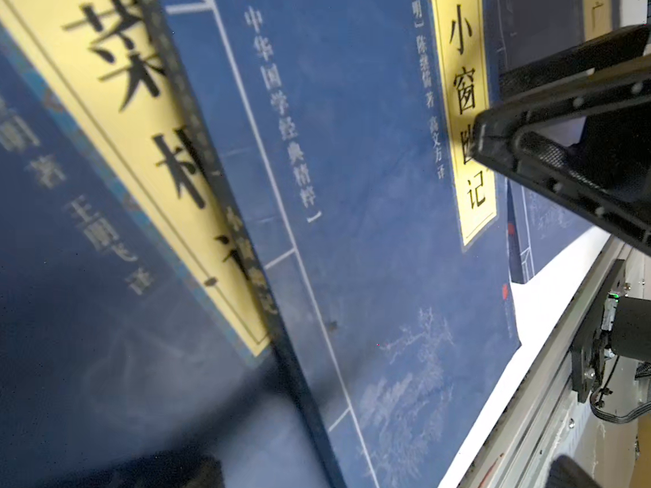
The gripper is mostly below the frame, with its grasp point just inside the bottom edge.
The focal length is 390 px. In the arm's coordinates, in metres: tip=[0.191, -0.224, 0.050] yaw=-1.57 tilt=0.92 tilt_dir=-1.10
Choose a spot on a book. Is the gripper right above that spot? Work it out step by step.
Book: pixel (324, 28)
Where the gripper would land: (309, 437)
Offset right in the picture ≈ 0.001 m
Offset up in the picture ≈ 0.103 m
Picture right, in the arm's axes = (cos(yaw), sin(yaw)) = (cos(-1.57), sin(-1.57)) = (0.001, -1.000)
Picture up, in the arm's axes = (-sin(yaw), cos(yaw)) = (1.000, 0.001)
Move = offset right * picture right + offset up * picture up = 0.001 * (0.001, -1.000) + 0.103 * (1.000, 0.001) = (0.103, -0.001) m
Target = tip + move = (0.191, -0.224) + (0.103, -0.001) = (0.294, -0.225) m
Length of the move = sqrt(0.103^2 + (-0.001)^2) = 0.103 m
Lined up (within 0.02 m)? 0.103 >= 0.02, so no
